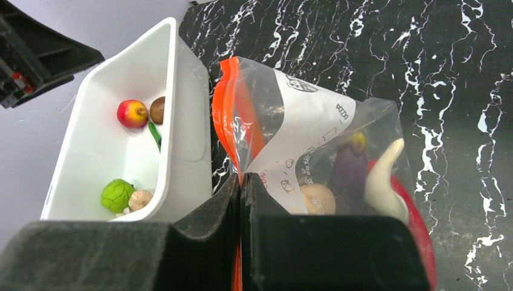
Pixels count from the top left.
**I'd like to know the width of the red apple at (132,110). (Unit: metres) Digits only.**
0.072

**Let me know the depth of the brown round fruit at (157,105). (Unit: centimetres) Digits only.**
63.5

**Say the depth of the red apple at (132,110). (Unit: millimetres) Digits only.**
638

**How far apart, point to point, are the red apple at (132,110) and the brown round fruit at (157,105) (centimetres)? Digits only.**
6.3

